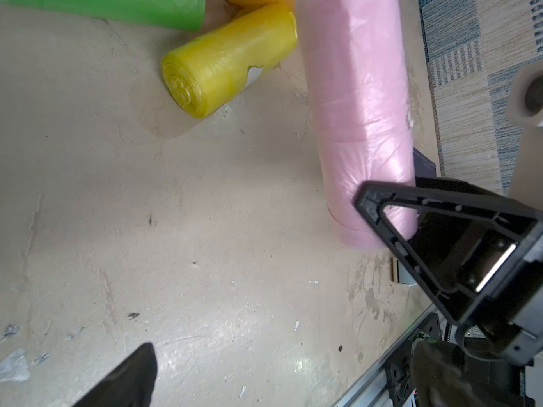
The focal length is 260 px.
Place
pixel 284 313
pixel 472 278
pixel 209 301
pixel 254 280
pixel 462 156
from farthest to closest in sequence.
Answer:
pixel 462 156 → pixel 284 313 → pixel 254 280 → pixel 209 301 → pixel 472 278

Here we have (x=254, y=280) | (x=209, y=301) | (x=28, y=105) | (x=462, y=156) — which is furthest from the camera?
(x=462, y=156)

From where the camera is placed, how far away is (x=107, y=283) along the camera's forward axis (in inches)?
7.34

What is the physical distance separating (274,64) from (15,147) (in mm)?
203

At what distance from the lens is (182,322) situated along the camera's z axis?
0.214 m

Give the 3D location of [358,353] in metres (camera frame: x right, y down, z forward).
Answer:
(0.119, 0.192, 0.350)

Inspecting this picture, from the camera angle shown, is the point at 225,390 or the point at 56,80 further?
the point at 225,390

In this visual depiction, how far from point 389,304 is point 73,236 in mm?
413

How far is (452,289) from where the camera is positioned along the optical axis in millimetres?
135

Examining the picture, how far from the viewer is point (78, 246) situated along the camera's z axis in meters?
0.178

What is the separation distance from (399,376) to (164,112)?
0.459 meters

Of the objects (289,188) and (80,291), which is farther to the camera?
(289,188)

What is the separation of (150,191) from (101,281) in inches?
2.61

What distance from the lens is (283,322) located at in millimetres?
276

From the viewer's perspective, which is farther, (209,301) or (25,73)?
(209,301)

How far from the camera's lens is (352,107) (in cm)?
14.1

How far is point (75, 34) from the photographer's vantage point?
0.185 meters

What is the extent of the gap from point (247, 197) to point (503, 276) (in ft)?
0.649

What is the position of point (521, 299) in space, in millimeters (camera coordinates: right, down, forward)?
(122, 44, 121)

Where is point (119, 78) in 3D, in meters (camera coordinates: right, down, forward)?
(-0.110, -0.086, 0.199)

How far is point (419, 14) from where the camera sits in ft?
1.955

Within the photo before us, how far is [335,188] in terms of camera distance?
0.527 ft

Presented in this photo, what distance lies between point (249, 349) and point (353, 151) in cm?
20.0
